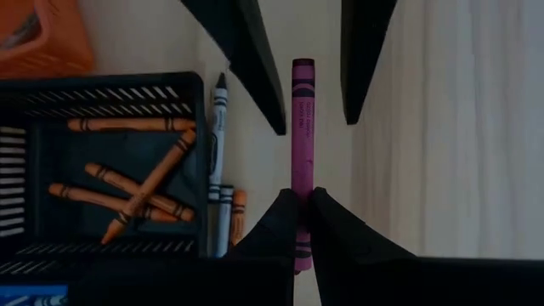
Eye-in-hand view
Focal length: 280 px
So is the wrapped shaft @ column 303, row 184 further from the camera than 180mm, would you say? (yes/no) No
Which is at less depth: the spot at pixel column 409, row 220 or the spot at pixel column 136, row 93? The spot at pixel column 136, row 93, I think.
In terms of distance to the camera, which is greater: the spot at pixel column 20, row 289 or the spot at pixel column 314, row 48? It's the spot at pixel column 314, row 48.
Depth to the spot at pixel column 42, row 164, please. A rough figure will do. The camera is 195mm from the spot at pixel column 42, row 164.
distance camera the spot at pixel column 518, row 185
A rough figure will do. The spot at pixel column 518, row 185 sits about 187mm away.
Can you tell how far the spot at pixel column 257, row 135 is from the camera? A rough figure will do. Around 195mm.
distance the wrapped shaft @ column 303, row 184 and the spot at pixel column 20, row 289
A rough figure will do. It comes to 155mm.
